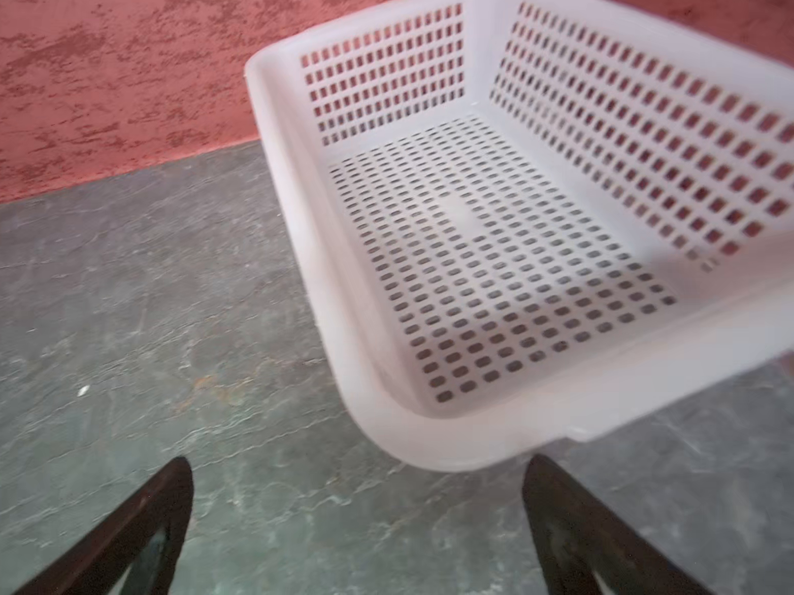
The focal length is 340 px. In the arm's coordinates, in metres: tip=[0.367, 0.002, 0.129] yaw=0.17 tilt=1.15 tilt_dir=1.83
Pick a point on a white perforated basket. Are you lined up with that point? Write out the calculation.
White perforated basket: at (560, 179)
Spot straight below the gripper: (391, 523)
Error right in the picture ≈ 0.165 m
Error up in the picture ≈ 0.225 m
Picture right, in the arm's axes = (cos(yaw), sin(yaw)) = (cos(0.17), sin(0.17)) = (0.986, 0.169)
Picture up, in the arm's axes = (-sin(yaw), cos(yaw)) = (-0.169, 0.986)
Move = error right × picture right + error up × picture up = 0.165 × (0.986, 0.169) + 0.225 × (-0.169, 0.986) = (0.125, 0.250) m
New position = tip + move = (0.367, 0.002) + (0.125, 0.250) = (0.492, 0.252) m
Distance to move = √(0.125² + 0.250²) = 0.280 m
Lined up (within 0.02 m)? 0.280 ≥ 0.02, so no
